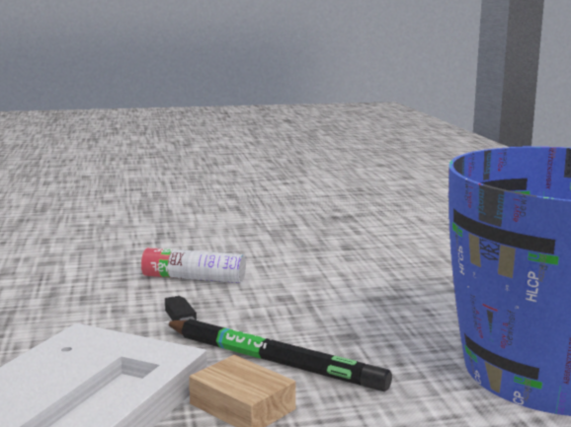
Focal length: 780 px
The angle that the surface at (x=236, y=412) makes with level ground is 90°.
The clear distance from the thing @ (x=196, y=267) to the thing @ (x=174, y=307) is 3.5 cm.
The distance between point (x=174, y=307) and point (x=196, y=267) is 5.5 cm.
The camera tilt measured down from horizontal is 16°.
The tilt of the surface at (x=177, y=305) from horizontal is 1°.
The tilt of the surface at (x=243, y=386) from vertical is 90°.
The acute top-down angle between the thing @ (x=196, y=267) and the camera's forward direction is 78°.
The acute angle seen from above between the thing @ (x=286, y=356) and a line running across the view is 30°.
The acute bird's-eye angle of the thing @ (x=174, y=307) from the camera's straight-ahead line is 23°.
